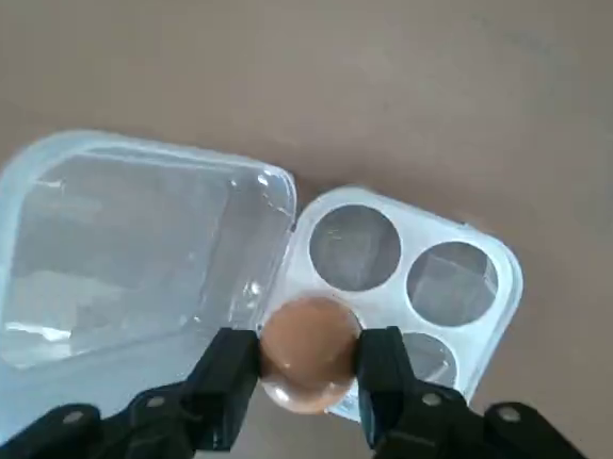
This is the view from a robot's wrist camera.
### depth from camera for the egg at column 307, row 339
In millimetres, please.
approximately 128 millimetres

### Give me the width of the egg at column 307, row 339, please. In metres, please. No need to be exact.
approximately 0.03 metres

